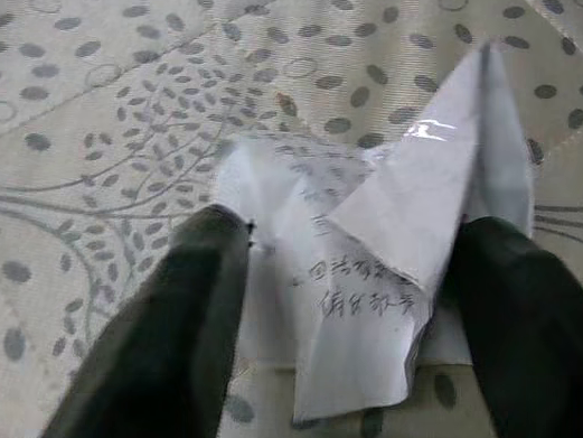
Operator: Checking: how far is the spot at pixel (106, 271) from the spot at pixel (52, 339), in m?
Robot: 0.02m
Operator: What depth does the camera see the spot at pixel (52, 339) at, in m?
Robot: 0.12m
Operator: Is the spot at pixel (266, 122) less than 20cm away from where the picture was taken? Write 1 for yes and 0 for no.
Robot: 1
